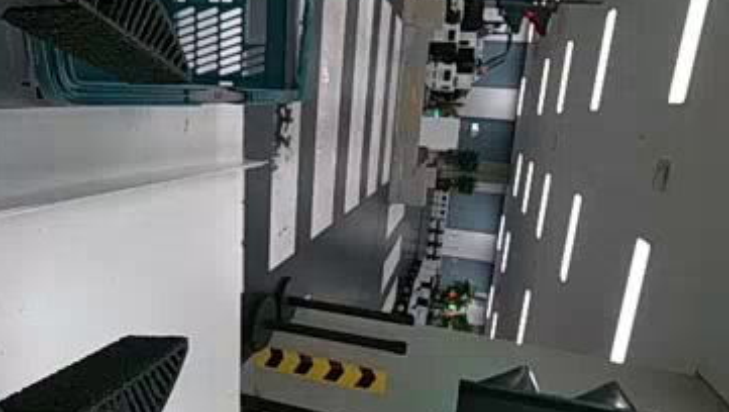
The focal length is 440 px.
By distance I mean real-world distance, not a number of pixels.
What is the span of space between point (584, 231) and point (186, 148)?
5.986 metres

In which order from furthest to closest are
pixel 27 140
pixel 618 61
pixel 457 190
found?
pixel 457 190
pixel 618 61
pixel 27 140

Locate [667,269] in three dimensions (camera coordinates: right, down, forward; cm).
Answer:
(232.7, 49.1, 339.6)

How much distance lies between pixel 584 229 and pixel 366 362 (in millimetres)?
4173

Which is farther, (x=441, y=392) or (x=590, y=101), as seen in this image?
(x=590, y=101)

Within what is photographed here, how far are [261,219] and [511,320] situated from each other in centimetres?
830.0

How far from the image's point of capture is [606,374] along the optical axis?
2.712 metres

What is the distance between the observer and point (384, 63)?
524.7cm

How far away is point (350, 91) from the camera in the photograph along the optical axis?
392.6cm

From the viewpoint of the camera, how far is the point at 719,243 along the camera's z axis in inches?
109.78

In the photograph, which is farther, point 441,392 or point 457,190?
point 457,190

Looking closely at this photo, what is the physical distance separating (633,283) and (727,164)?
1440 mm

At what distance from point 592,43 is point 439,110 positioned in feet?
12.104

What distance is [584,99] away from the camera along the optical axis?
646.2 cm

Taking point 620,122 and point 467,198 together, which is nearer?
point 620,122

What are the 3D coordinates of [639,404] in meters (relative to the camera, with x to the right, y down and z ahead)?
(1.510, 1.098, 2.417)

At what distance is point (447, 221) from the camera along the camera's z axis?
15408 millimetres

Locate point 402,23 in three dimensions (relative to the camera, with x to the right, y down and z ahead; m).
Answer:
(0.522, -2.518, 6.050)

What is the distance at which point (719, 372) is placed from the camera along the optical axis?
261.0 cm

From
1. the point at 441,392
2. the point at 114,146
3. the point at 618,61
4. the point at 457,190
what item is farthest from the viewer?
the point at 457,190

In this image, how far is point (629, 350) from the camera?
3830 mm

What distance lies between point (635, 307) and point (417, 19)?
455.9 cm

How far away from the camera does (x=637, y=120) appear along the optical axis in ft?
14.513
